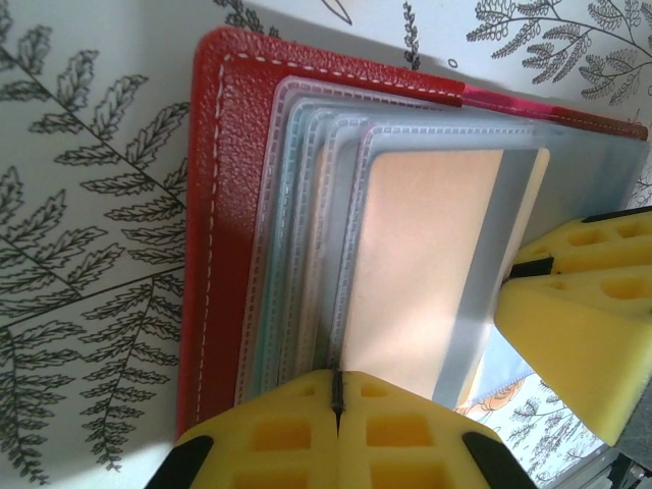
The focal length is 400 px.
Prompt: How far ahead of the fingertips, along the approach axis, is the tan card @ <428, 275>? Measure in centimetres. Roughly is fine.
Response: 1 cm

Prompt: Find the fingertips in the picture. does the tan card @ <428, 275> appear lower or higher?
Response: higher

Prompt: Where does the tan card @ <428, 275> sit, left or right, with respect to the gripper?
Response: right

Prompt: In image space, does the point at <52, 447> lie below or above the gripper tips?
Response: below

